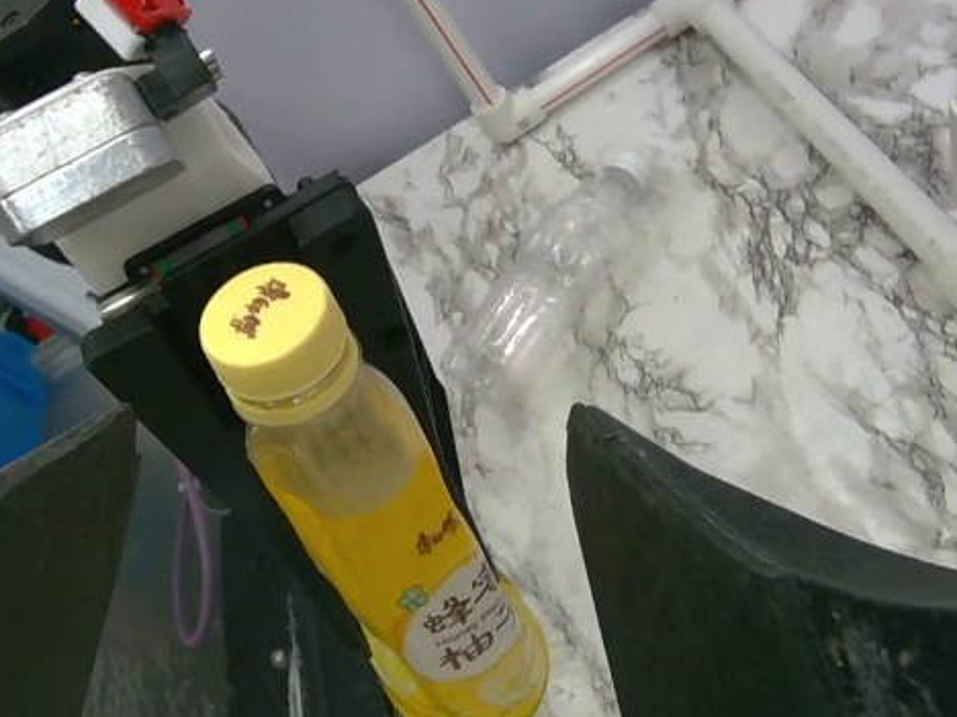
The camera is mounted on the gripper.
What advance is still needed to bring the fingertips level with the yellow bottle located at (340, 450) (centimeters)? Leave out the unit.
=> 1.3
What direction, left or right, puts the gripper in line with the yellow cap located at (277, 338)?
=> left
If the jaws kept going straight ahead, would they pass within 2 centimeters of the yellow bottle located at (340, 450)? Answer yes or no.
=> No.
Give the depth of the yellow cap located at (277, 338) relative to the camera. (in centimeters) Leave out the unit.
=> 16.2
